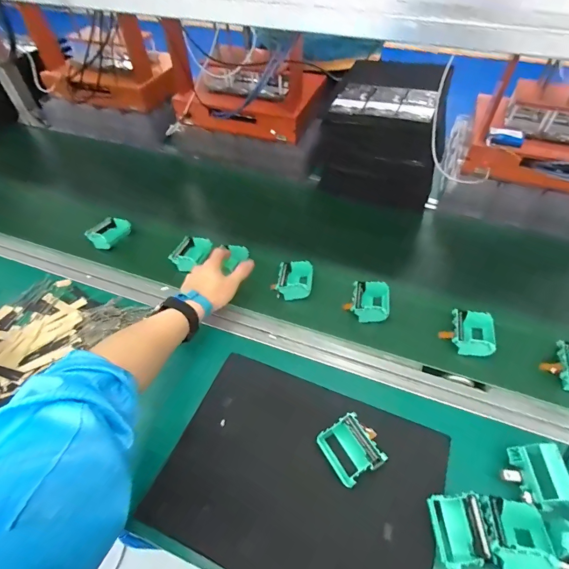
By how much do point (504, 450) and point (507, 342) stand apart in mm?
306

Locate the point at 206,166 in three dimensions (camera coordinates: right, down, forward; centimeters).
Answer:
(-21.3, -32.2, 96.2)

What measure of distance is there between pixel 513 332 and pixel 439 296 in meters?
0.155

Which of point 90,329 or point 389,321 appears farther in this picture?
point 389,321

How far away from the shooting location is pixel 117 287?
710 millimetres

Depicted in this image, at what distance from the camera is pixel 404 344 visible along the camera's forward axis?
2.504 feet

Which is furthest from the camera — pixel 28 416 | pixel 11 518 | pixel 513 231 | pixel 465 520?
pixel 513 231

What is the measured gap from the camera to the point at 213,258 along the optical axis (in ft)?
2.033

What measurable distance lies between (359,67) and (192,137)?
1.827 ft

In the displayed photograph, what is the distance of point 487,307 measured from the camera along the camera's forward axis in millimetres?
727

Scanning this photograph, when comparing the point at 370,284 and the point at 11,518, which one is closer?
the point at 11,518

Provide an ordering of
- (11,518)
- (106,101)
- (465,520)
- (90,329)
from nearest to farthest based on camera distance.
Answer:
(11,518) < (465,520) < (90,329) < (106,101)

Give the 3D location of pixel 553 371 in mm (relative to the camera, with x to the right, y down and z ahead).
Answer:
(422, 136, 542)

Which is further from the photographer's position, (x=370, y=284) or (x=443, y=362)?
(x=443, y=362)

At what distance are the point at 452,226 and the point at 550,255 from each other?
7.32 inches

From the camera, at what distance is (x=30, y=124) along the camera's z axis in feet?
3.916

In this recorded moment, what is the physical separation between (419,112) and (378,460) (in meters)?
0.656

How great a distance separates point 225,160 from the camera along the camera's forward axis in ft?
3.077

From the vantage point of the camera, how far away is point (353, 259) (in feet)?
2.596

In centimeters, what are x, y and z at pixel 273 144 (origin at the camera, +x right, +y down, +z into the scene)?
(-2.9, -35.8, 89.7)

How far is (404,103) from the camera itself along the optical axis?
74.5cm

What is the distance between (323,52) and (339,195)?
50.7 cm

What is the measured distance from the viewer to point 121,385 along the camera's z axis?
1.232ft
